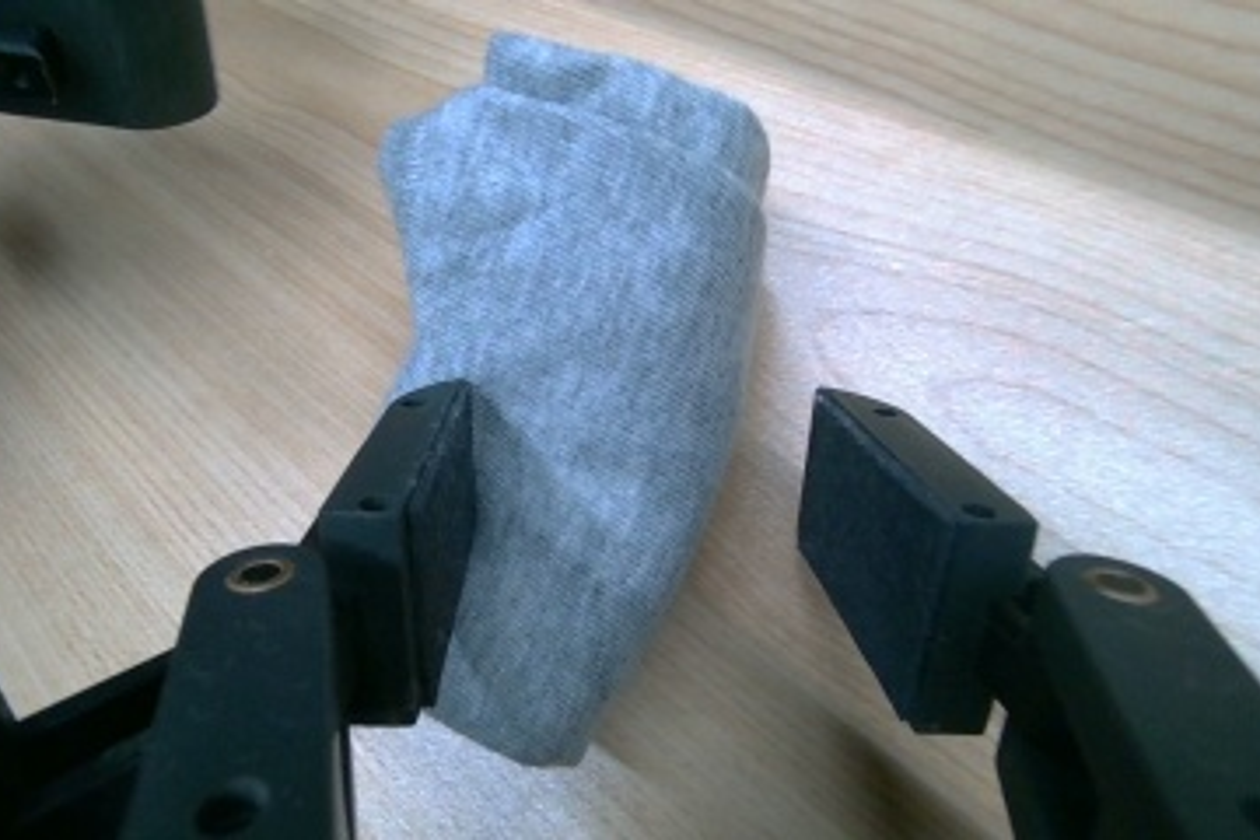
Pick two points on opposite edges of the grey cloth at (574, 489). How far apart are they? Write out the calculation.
Real size ≈ 8.0 cm
Edges: (574, 50), (574, 761)
Size in pixels = 761 − 50 = 711 px
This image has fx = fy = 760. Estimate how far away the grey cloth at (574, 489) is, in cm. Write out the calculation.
Depth = focal length × real size ÷ size in pixels = 760 × 8.0 ÷ 711 = 8.6 cm
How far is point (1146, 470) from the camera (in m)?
0.100
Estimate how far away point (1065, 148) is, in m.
0.120
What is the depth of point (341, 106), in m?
0.176
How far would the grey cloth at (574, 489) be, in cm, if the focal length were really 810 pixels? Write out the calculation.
Depth = focal length × real size ÷ size in pixels = 810 × 8.0 ÷ 711 = 9.1 cm
